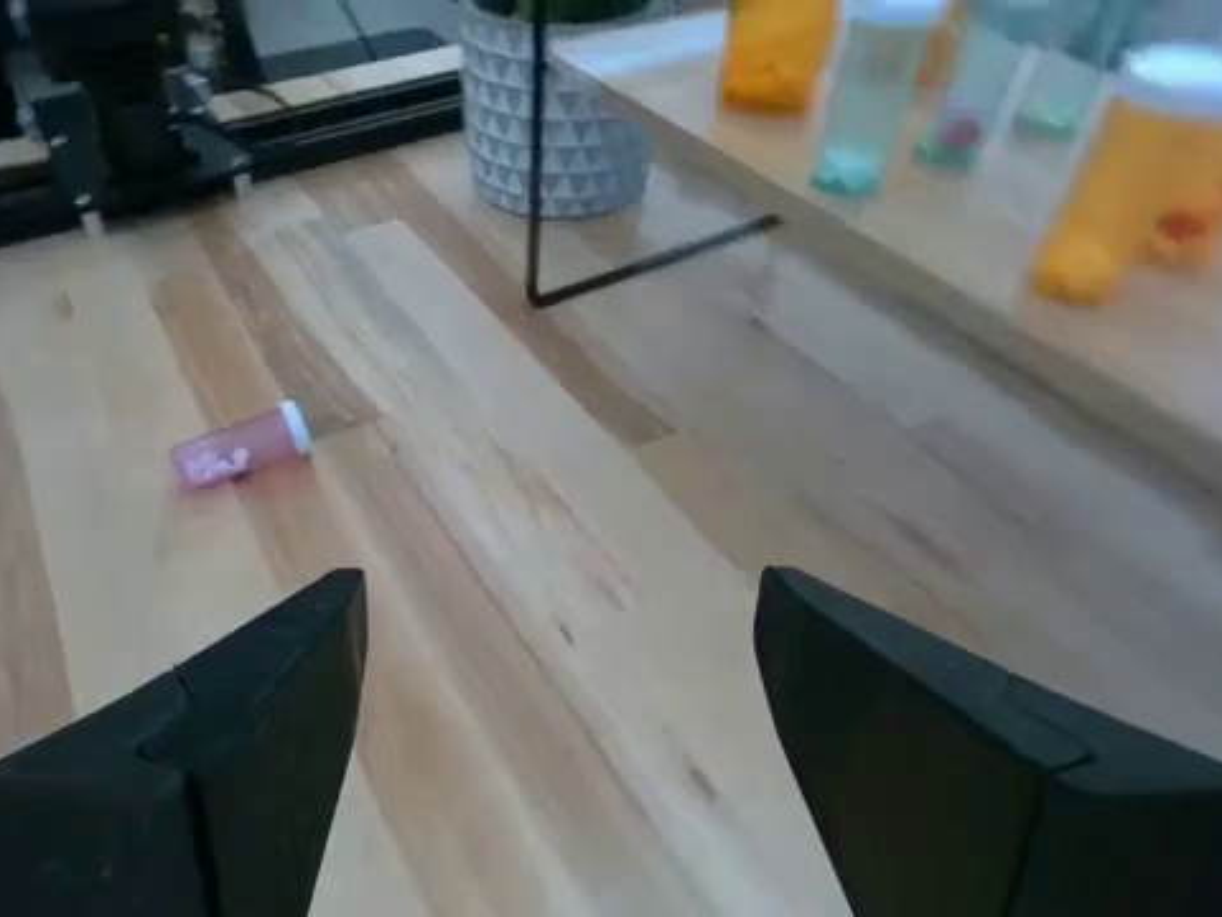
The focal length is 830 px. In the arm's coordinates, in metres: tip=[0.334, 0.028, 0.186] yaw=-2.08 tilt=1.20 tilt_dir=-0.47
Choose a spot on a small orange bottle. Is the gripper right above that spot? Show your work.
Small orange bottle: pixel (1154, 169)
Spot straight below the gripper: below the image
Gap right in the image ≈ 0.156 m
Gap up in the image ≈ 0.135 m
Image right, in the arm's axes = (cos(yaw), sin(yaw)) = (cos(-2.08), sin(-2.08)) = (-0.487, -0.873)
Image up, in the arm's axes = (-sin(yaw), cos(yaw)) = (0.873, -0.487)
Move = gap right · image right + gap up · image up = 0.156 · (-0.487, -0.873) + 0.135 · (0.873, -0.487) = (0.042, -0.202) m
Goal = tip + move = (0.334, 0.028) + (0.042, -0.202) = (0.376, -0.174) m
Distance to move = √(0.042² + (-0.202)²) = 0.206 m
Lined up (within 0.02 m)? 0.206 ≥ 0.02, so no
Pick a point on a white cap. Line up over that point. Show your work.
White cap: pixel (1182, 80)
Spot straight below the gripper: below the image
Gap right in the image ≈ 0.156 m
Gap up in the image ≈ 0.140 m
Image right, in the arm's axes = (cos(yaw), sin(yaw)) = (cos(-2.08), sin(-2.08)) = (-0.487, -0.873)
Image up, in the arm's axes = (-sin(yaw), cos(yaw)) = (0.873, -0.487)
Move = gap right · image right + gap up · image up = 0.156 · (-0.487, -0.873) + 0.140 · (0.873, -0.487) = (0.046, -0.204) m
Goal = tip + move = (0.334, 0.028) + (0.046, -0.204) = (0.380, -0.176) m
Distance to move = √(0.046² + (-0.204)²) = 0.209 m
Lined up before the move (within 0.02 m)? 0.209 ≥ 0.02, so no
